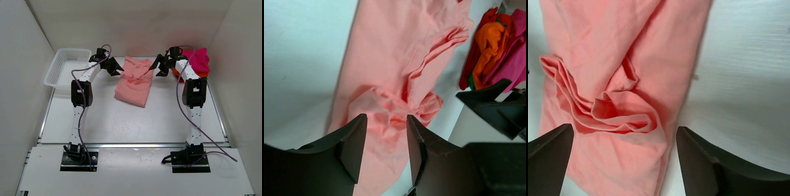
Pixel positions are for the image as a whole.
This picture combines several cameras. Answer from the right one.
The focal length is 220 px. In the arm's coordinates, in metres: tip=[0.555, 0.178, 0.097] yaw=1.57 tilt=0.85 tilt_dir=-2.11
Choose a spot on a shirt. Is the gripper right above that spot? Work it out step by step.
Shirt: at (623, 36)
Spot straight below the gripper: (686, 96)
Gap right in the picture ≈ -0.060 m
Gap up in the picture ≈ 0.047 m
Picture right, in the arm's axes = (cos(yaw), sin(yaw)) = (cos(1.57), sin(1.57)) = (0.001, 1.000)
Picture up, in the arm's axes = (-sin(yaw), cos(yaw)) = (-1.000, 0.001)
Move = gap right × picture right + gap up × picture up = -0.060 × (0.001, 1.000) + 0.047 × (-1.000, 0.001) = (-0.047, -0.060) m
Goal = tip + move = (0.555, 0.178) + (-0.047, -0.060) = (0.508, 0.118) m
Length of the move = √((-0.047)² + (-0.060)²) = 0.076 m
Lined up (within 0.02 m)? 0.076 ≥ 0.02, so no
